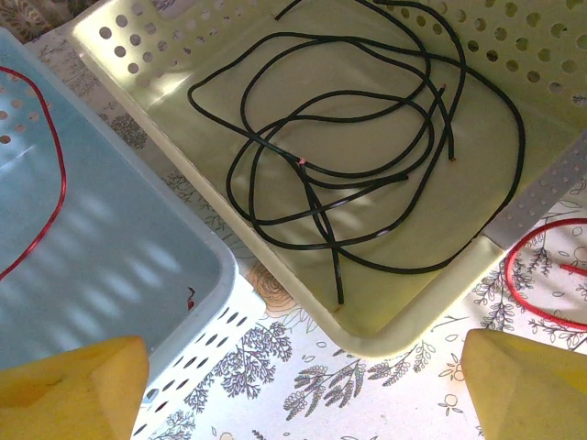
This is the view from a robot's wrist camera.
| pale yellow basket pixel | (385, 340) |
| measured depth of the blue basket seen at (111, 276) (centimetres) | 24.5 |
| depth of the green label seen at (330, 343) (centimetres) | not in this picture |
